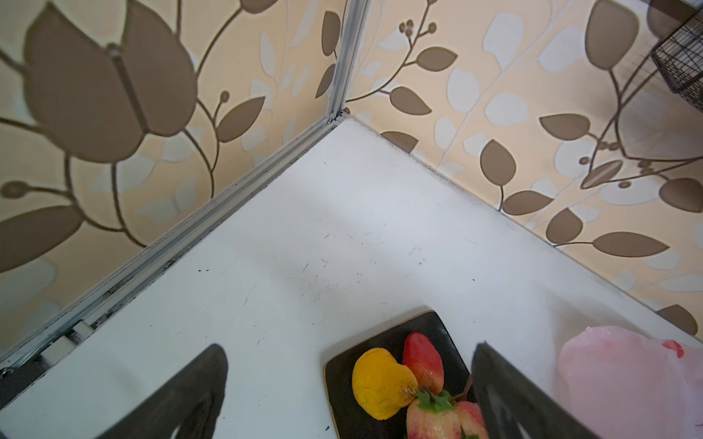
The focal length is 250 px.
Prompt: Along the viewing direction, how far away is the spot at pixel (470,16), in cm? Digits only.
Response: 46.1

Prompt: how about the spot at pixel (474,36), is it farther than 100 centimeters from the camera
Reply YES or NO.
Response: NO

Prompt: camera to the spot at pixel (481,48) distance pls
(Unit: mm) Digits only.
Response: 480

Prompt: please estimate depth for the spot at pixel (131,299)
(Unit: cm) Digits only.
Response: 30.8

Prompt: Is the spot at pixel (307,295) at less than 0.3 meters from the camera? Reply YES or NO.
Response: NO

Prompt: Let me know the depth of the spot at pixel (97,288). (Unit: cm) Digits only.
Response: 33.6

